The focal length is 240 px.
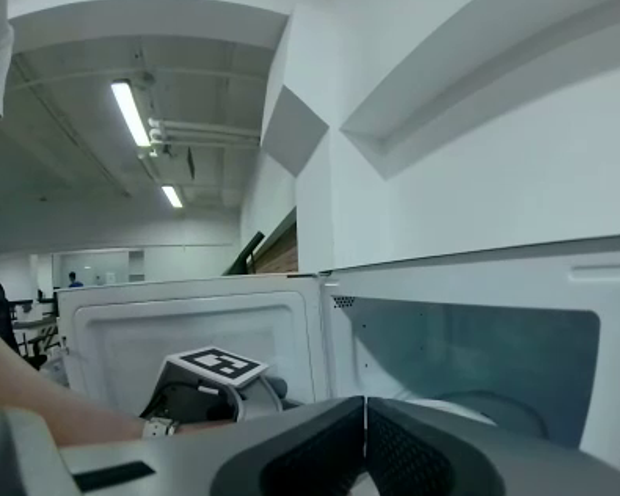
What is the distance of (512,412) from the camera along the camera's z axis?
0.187 metres

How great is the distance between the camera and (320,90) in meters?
0.744

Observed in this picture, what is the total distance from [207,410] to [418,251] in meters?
0.598

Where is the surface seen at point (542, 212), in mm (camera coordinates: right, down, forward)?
(402, -80, 296)

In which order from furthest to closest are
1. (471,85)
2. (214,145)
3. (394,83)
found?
(214,145) > (394,83) > (471,85)

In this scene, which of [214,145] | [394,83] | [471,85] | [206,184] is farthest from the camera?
[206,184]

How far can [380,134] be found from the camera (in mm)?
754

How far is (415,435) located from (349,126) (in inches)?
31.64

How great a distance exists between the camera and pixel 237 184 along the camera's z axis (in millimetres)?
5078

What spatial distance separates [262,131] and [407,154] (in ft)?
2.279

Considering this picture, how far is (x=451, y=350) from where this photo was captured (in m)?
0.375

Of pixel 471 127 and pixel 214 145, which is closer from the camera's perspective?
pixel 471 127

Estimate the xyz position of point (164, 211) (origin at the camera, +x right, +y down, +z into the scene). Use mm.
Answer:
(-3606, -953, 5733)

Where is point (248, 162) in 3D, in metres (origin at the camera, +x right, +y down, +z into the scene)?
(-1.066, -1.454, 4.104)

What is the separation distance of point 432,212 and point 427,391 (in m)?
0.437

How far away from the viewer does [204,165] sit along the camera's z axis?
4318 millimetres

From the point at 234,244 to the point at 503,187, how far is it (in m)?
6.098

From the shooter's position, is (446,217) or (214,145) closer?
(446,217)

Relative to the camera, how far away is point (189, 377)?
0.162 meters

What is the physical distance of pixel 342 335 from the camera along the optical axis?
306mm

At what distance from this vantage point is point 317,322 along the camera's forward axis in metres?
0.305

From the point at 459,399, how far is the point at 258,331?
305mm

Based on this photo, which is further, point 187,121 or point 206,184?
point 206,184
